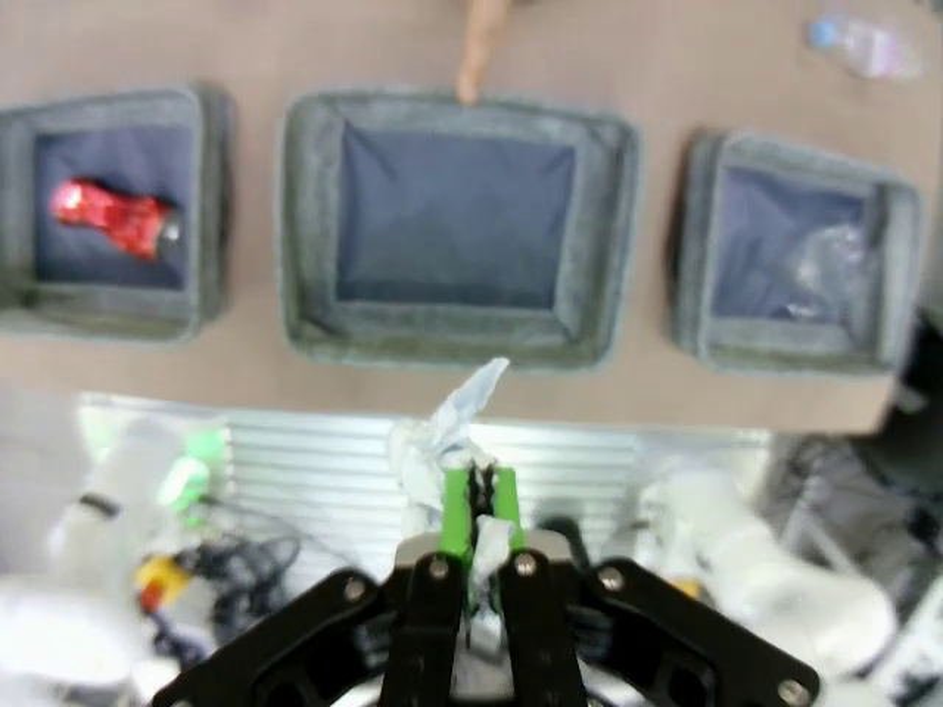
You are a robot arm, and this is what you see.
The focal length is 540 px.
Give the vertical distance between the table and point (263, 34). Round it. 0 cm.
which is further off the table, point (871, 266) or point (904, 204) Point (904, 204).
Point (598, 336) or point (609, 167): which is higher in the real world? Point (598, 336).
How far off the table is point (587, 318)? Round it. 3 cm.
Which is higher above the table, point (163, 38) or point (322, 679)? Point (322, 679).
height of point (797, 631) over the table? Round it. 21 cm.
